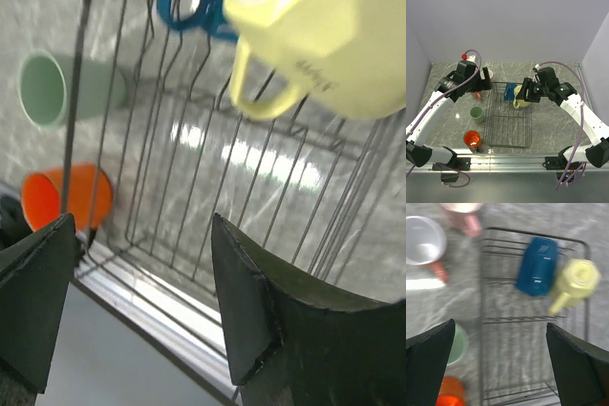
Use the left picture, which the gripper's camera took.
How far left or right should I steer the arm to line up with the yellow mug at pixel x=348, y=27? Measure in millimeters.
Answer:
right by 87 millimeters
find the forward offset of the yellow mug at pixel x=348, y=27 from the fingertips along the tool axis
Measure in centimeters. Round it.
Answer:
7 centimeters
